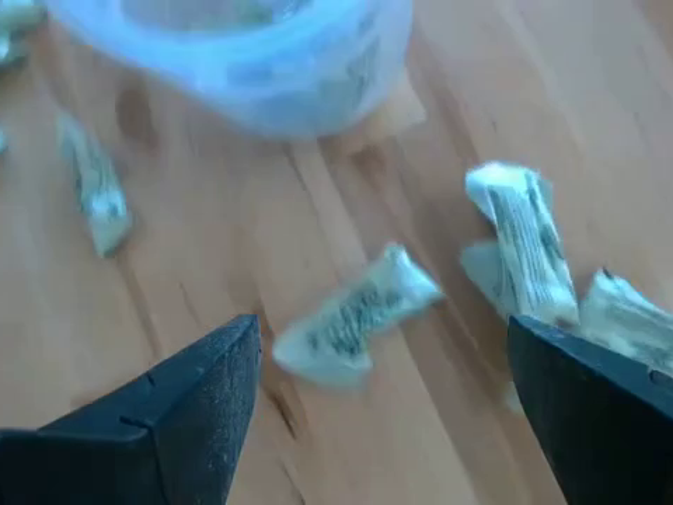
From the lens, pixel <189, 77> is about 4.3 inches away.
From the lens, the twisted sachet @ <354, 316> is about 6.4 inches away.
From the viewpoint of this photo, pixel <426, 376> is 6.3 inches away.
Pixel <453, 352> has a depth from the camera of 6.3 inches.
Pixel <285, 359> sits 6.5 inches from the camera.
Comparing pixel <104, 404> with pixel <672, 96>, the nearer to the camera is pixel <104, 404>.
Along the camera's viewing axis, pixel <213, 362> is 3.1 inches out.
